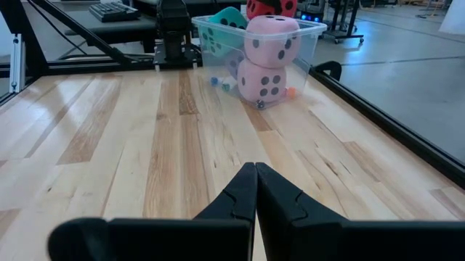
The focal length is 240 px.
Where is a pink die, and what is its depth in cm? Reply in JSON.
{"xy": [272, 54], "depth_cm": 41.5}
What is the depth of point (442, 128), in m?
2.004
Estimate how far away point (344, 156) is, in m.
0.360
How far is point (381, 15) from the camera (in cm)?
578.9
